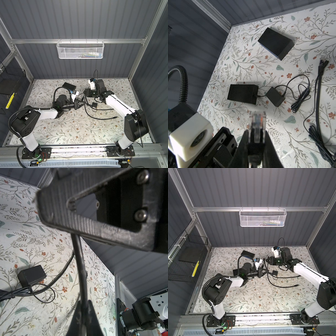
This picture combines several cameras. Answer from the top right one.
Question: how far from the flat black box at (x=276, y=42) are the gripper tips right now
Answer in a sentence.
Answer: The gap between the jaw tips and the flat black box at (x=276, y=42) is about 31.7 cm.

Question: what depth is the power adapter at (x=275, y=96) at
Answer in a sentence.
Answer: The picture puts the power adapter at (x=275, y=96) at a depth of 28.4 cm.

Question: For the next grasp on the power adapter at (x=275, y=96), shift left or shift right? Answer in a sentence.
Answer: From the hand's current position, the power adapter at (x=275, y=96) is to the right.

